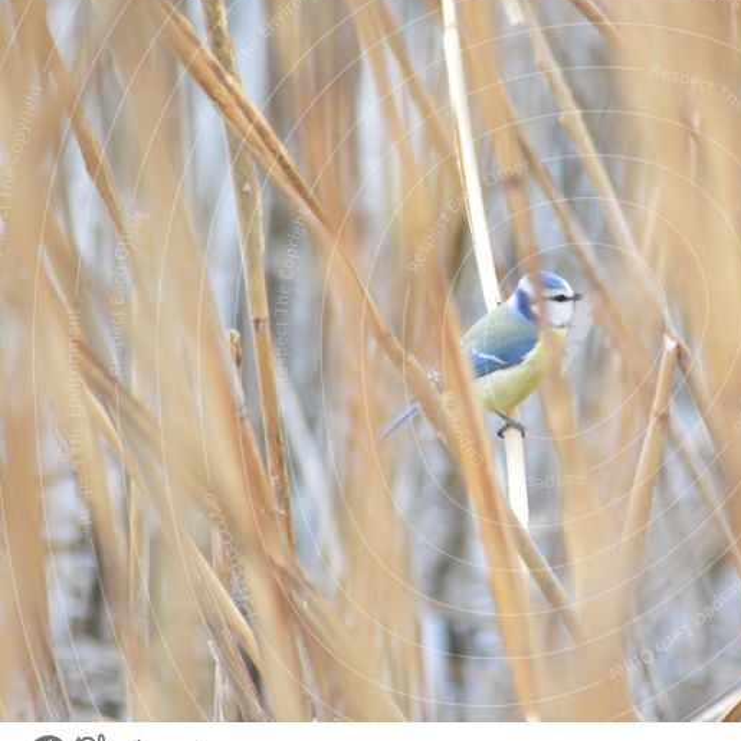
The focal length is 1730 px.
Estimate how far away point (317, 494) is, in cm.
76.1
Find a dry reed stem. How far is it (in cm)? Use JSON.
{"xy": [252, 262], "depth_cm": 71.1}
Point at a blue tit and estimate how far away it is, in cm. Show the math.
Location: (514, 347)
Endpoints: (383, 438), (567, 284)
Size in the image = √((567 − 383)² + (438 − 284)²) = 240 px
Physical size ≈ 11.7 cm
Depth = focal length × physical size ÷ size in the image = 1730 × 11.7 ÷ 240 = 84.3 cm
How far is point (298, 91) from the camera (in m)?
0.757
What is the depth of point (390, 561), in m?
0.750
